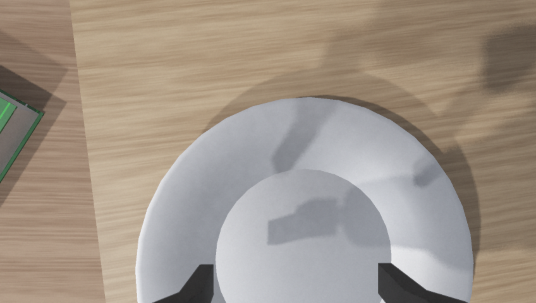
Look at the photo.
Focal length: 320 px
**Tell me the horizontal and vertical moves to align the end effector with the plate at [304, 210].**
Move 1.0 centimetres to the right and 2.0 centimetres up to align with the plate at [304, 210].

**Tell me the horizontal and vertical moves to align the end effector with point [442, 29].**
Move 10.2 centimetres to the right and 13.4 centimetres up to align with point [442, 29].

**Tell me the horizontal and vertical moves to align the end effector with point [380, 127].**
Move 5.3 centimetres to the right and 6.9 centimetres up to align with point [380, 127].

